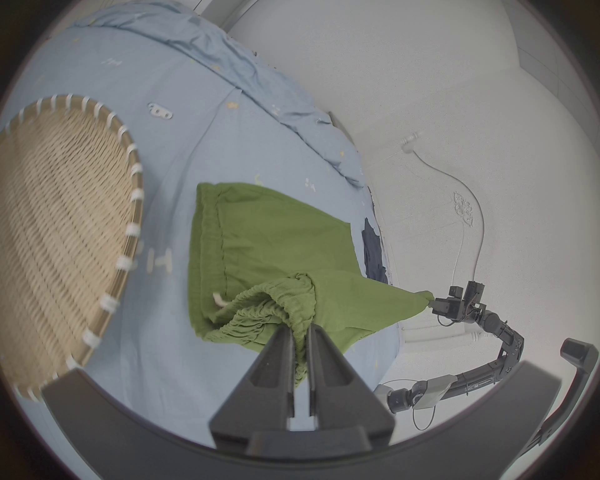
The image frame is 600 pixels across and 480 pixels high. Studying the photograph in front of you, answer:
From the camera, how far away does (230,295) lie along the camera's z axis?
18.3cm

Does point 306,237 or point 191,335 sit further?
point 306,237

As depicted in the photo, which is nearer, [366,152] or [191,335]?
[191,335]

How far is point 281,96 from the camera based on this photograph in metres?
0.435

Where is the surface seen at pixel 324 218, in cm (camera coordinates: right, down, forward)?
(7.2, -6.1, 45.7)

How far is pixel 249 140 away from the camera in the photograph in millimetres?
327

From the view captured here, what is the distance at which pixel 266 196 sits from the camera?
303mm

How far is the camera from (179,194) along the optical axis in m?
0.184

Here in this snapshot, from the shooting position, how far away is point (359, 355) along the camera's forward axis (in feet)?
1.316

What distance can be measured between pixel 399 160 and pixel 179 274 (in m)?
1.415

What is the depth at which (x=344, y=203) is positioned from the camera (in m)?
0.648

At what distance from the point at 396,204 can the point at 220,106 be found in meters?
1.104

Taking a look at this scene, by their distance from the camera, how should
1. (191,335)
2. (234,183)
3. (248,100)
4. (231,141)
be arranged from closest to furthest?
(191,335)
(234,183)
(231,141)
(248,100)

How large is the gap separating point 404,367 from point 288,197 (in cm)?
90.1

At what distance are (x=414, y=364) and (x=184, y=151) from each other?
1150 millimetres

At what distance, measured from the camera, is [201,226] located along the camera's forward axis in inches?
7.20

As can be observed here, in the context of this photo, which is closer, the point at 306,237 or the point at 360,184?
the point at 306,237

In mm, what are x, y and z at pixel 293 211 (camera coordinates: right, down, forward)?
(-14, -63, 352)

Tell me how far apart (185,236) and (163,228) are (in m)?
0.029

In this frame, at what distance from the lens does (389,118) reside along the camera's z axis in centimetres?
120.3

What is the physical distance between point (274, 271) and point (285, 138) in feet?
1.367

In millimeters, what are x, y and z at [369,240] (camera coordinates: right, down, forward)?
(324, 0, 715)

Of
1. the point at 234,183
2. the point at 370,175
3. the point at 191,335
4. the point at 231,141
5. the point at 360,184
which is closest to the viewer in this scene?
the point at 191,335
